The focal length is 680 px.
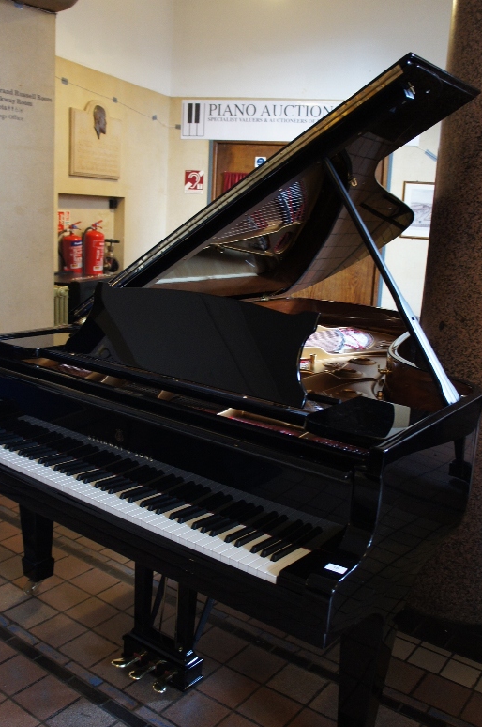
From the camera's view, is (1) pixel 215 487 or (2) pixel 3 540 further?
(2) pixel 3 540

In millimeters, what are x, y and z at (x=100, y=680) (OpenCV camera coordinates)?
(-449, 1013, 2145)

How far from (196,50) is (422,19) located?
2.35 metres

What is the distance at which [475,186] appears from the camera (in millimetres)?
2371

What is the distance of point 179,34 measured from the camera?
24.3 feet

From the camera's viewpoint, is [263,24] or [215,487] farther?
[263,24]

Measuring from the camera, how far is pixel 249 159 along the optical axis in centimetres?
756

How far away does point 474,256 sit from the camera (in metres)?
2.41

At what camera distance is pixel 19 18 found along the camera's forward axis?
3949mm

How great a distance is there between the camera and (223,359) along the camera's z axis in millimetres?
1922

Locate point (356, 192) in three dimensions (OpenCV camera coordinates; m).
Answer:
(0.44, -0.64, 2.57)

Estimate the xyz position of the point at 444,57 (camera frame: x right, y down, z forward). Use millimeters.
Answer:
(2009, -3008, 6791)

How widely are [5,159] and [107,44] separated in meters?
2.93

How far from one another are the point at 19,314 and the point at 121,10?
3776mm

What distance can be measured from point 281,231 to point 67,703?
6.44 feet

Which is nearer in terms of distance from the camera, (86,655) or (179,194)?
(86,655)

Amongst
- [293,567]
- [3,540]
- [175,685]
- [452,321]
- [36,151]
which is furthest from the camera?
[36,151]

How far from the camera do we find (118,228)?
7.01 metres

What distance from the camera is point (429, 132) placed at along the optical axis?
7.11 metres

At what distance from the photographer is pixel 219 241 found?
2.67 metres

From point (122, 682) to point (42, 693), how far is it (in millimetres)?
246

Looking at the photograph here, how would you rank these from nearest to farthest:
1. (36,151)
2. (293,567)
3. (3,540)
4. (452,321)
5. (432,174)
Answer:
(293,567), (452,321), (3,540), (36,151), (432,174)

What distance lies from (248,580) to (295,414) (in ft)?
1.37
